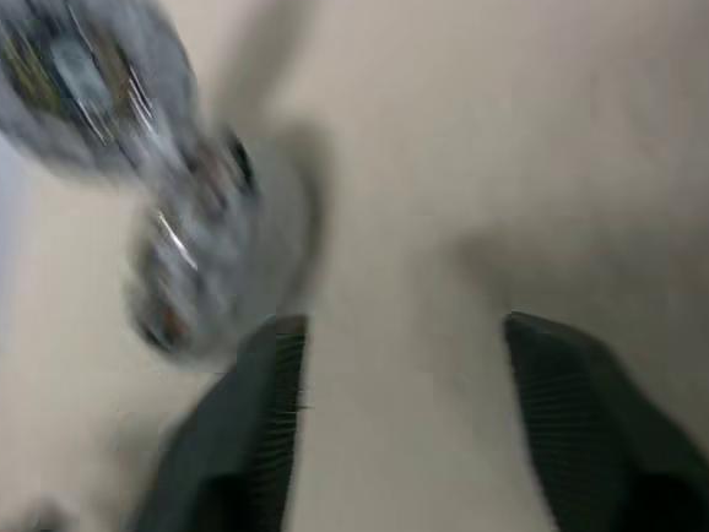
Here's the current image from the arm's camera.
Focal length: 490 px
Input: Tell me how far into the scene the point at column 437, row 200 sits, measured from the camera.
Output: Looks like 0.143 m.
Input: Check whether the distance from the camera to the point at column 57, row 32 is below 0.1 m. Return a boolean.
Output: False
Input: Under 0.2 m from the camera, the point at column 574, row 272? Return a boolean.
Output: True
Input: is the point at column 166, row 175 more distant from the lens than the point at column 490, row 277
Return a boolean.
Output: True
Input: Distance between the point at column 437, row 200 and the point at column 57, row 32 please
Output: ~0.150 m
